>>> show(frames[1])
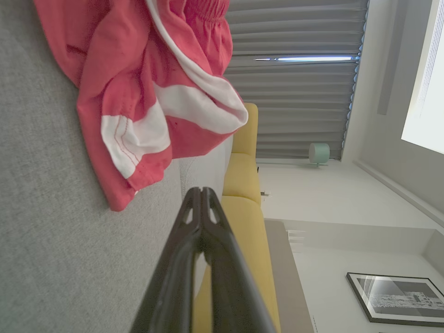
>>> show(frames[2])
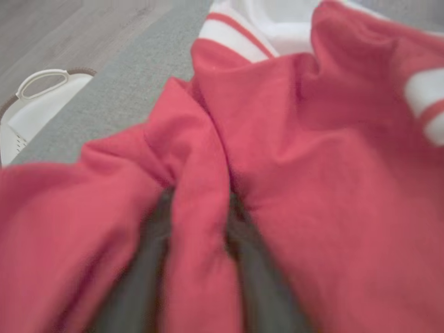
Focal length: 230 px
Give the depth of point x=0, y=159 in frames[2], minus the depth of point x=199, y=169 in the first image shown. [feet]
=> -1.3 feet
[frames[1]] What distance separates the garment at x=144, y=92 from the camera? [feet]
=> 0.5 feet
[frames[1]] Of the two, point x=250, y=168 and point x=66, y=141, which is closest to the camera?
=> point x=66, y=141
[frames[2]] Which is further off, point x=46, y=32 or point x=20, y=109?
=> point x=46, y=32
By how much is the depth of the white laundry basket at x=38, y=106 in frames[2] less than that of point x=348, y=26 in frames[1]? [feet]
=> 9.1 feet
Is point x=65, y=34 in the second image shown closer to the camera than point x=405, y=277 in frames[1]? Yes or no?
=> yes
